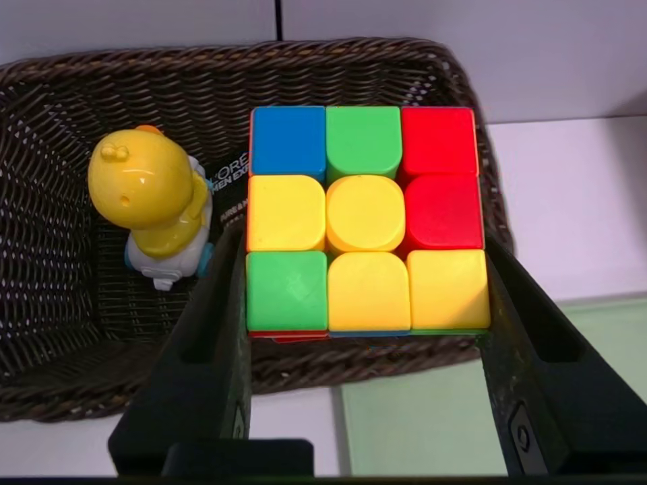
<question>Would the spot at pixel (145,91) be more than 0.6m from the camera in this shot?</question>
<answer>no</answer>
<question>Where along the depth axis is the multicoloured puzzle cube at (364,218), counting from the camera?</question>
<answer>approximately 0.109m</answer>
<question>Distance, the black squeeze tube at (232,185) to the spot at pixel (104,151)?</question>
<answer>approximately 0.103m</answer>
